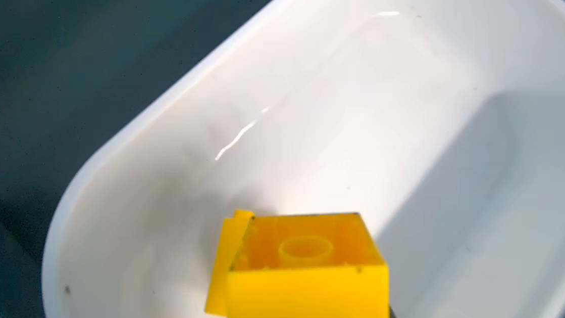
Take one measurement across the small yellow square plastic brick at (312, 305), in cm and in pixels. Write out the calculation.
Physical size: about 3.0 cm
Edges: (226, 305), (388, 305)
Size in the image = 388 - 226 = 162 px
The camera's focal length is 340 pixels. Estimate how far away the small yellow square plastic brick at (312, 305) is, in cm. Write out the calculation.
Distance from the camera = focal length * physical size / size in the image = 340 * 3.0 / 162 = 6.3 cm
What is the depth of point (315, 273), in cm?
6.3
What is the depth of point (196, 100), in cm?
14.6
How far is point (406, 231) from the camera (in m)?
0.192
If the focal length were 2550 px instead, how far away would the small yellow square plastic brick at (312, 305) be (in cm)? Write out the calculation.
Distance from the camera = focal length * physical size / size in the image = 2550 * 3.0 / 162 = 47.2 cm
